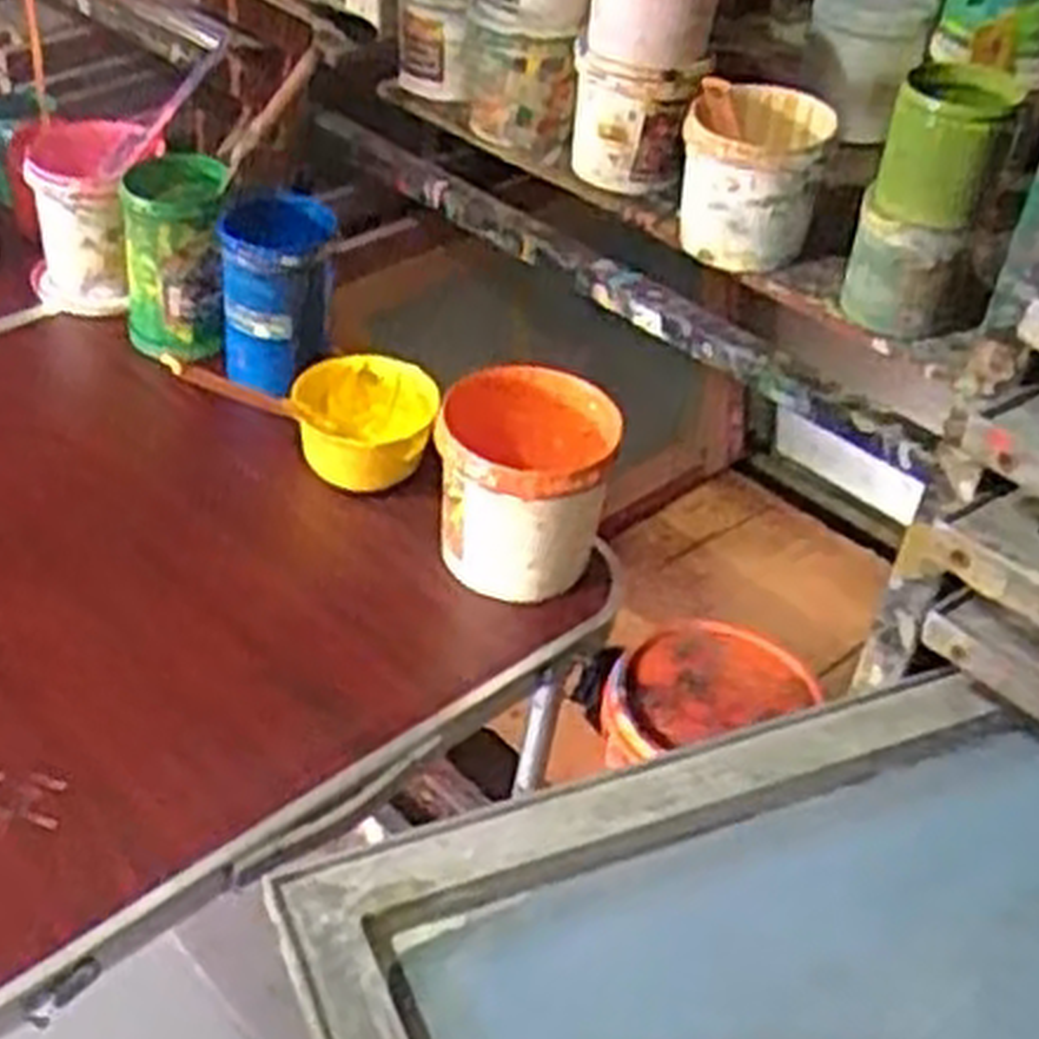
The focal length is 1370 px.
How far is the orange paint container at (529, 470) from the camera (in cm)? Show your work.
Edge pixels: (529, 364), (529, 605)
Physical span ≈ 17.2 cm
Span in pixels = 605 − 364 = 241 px
Depth = focal length × physical span / span in pixels = 1370 × 17.2 / 241 = 97.8 cm
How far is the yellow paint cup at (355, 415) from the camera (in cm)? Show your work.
Edge pixels: (287, 401), (440, 401)
Physical span ≈ 12.1 cm
Span in pixels = 440 − 287 = 153 px
Depth = focal length × physical span / span in pixels = 1370 × 12.1 / 153 = 108.3 cm
